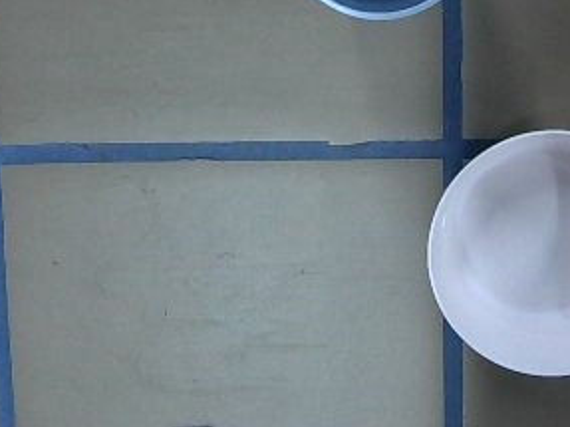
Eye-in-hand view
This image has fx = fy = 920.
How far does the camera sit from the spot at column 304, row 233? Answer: 48.6 cm
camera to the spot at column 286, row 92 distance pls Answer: 47.1 cm
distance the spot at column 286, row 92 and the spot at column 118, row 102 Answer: 8.6 cm
